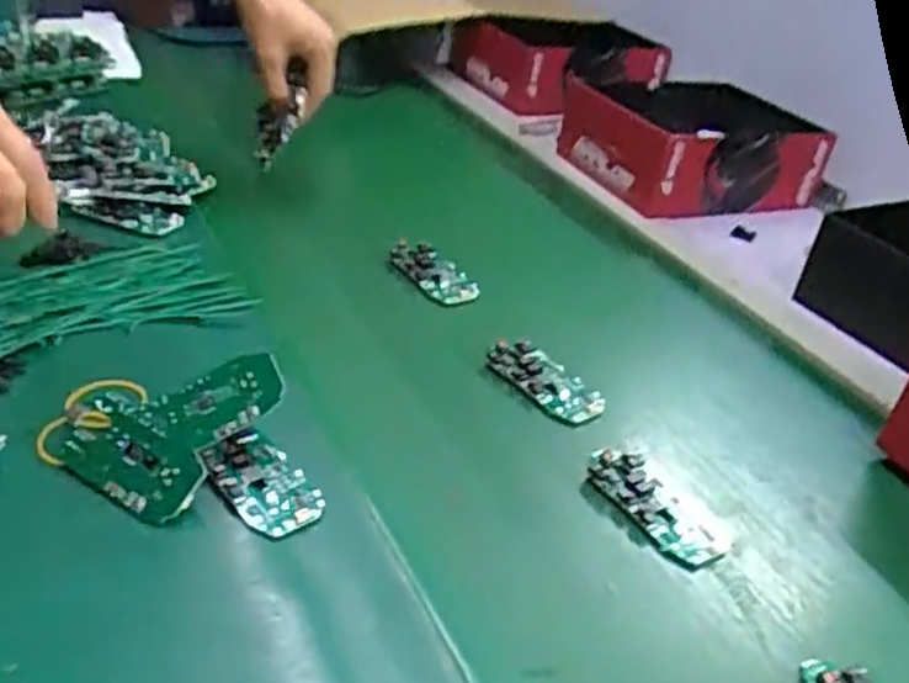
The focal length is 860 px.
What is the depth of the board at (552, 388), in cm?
61.4
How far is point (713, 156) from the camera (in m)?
0.92
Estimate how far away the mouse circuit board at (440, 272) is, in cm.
73.0
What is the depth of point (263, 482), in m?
0.47
